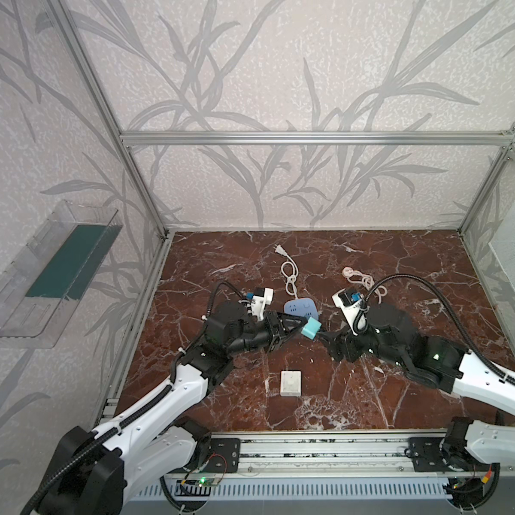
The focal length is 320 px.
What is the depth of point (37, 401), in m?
0.691
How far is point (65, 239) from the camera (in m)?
0.765
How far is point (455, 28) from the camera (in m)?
0.775
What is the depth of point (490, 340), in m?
0.948
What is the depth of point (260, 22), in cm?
76.3
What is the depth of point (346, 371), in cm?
89.2
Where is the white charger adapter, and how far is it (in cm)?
(291, 386), 83.5 cm
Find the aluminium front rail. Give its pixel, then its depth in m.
(403, 452), 0.737 m
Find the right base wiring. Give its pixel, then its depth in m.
(468, 493), 0.728 m
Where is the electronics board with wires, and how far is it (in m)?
(201, 481), 0.721 m
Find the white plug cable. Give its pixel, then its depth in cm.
(289, 270), 111.5 cm
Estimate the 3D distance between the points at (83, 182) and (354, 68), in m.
0.781
